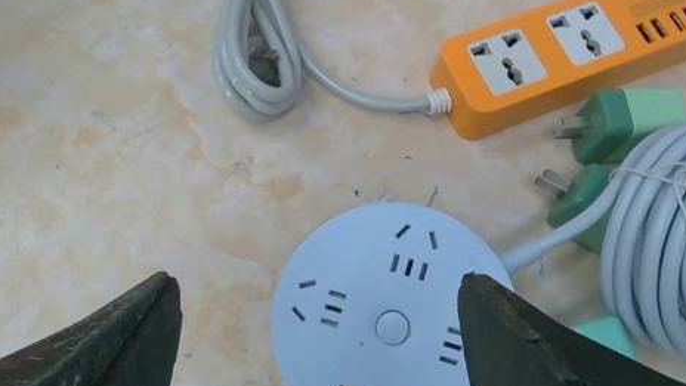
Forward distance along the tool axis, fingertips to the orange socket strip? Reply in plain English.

Roughly 19.4 cm.

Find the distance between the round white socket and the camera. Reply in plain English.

Looks like 27.7 cm.

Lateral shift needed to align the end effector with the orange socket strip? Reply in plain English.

From here, 10.7 cm right.

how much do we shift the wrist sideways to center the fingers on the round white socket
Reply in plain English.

Maybe 1.4 cm right.

